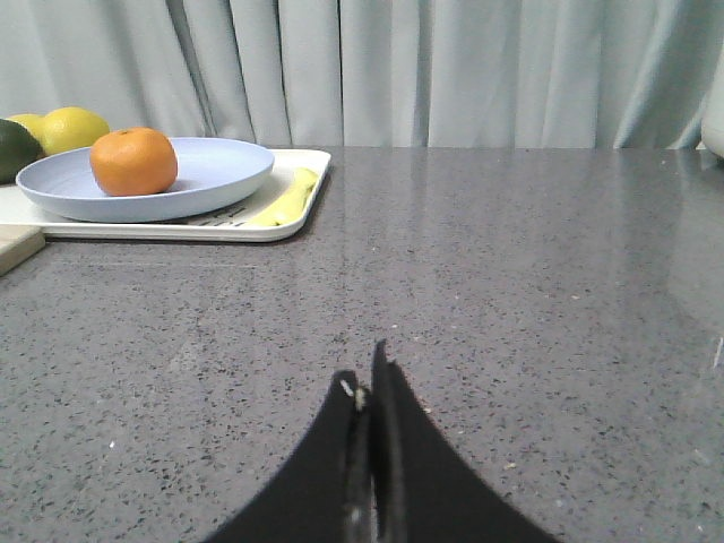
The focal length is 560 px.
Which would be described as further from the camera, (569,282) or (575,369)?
(569,282)

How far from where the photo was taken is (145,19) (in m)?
0.71

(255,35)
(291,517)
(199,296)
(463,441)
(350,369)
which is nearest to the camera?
(291,517)

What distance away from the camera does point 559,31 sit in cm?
66.0

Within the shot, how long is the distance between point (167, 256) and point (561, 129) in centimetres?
52.4

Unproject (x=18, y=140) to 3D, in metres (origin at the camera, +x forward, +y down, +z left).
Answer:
(0.567, -0.118, 0.342)

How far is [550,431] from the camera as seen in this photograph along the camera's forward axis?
23.9 centimetres

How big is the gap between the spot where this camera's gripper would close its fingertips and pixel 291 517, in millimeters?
52

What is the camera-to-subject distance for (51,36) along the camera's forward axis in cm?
73.0

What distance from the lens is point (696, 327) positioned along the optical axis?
12.47 inches

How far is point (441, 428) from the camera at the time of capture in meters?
0.24

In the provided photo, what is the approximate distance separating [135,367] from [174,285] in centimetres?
9.2

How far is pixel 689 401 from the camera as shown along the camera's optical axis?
0.26 meters

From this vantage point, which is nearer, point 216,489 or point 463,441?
point 216,489

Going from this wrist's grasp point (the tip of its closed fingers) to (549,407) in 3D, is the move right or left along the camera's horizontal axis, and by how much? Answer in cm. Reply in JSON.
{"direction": "right", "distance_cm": 8.4}

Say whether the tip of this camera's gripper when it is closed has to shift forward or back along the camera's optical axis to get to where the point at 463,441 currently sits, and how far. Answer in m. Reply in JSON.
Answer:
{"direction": "forward", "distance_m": 0.118}

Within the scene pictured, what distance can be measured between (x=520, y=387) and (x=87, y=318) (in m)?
0.25

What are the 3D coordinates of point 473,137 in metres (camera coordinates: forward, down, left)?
(0.740, -0.160, -0.152)

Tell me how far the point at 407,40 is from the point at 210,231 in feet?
1.35

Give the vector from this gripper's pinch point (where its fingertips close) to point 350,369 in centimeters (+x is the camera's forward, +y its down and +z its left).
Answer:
(16.4, 2.4, 0.7)

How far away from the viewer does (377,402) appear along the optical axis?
96 mm

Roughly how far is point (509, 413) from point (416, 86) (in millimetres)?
556

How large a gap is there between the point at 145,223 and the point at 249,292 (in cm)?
15.5

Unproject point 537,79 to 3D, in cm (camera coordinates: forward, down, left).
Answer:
(69.8, -22.2, -22.3)

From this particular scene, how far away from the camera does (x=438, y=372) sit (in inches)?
10.95

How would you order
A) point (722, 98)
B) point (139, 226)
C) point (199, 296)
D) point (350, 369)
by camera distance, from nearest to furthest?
point (350, 369) → point (199, 296) → point (139, 226) → point (722, 98)

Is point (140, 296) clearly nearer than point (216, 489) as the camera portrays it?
No
